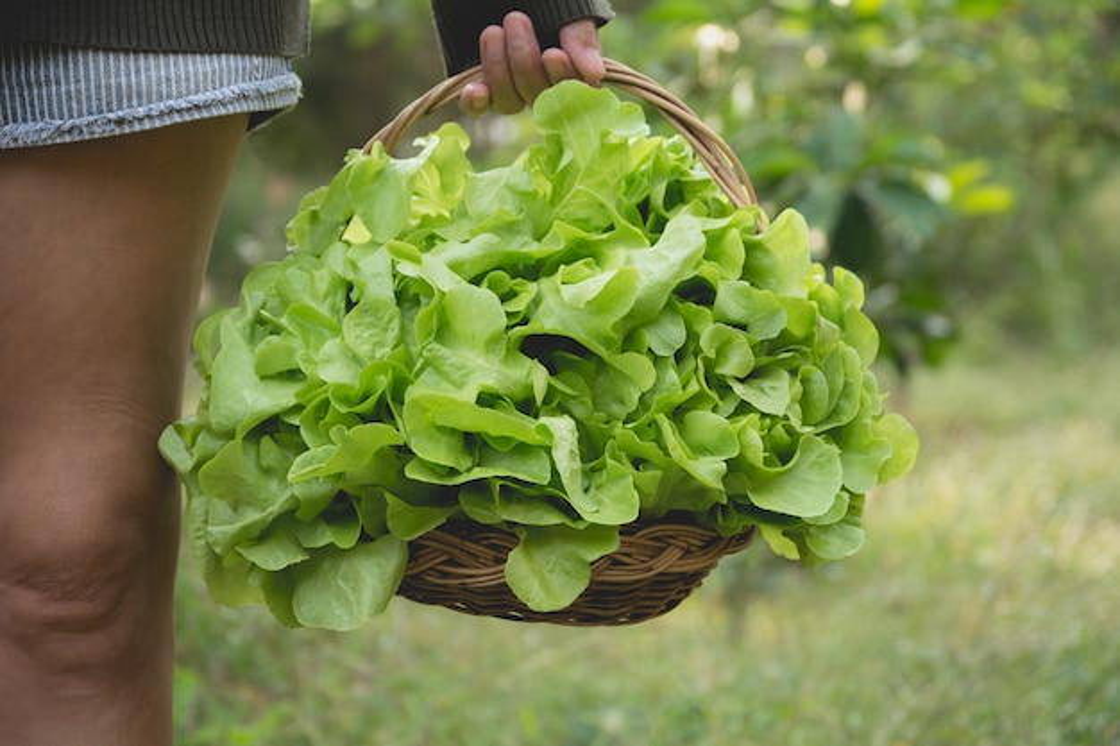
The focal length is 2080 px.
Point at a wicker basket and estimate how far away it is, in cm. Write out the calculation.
Pixel: (643, 542)
Edge pixels: (562, 623), (610, 59)
Size in pixels = sqrt((610 - 562)**2 + (623 - 59)**2) = 566 px
Actual size ~ 30.0 cm
Depth = focal length * actual size / size in pixels = 2080 * 30.0 / 566 = 110.2 cm
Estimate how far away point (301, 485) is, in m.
1.08
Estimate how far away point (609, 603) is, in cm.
112.2
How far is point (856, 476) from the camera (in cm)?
113.0
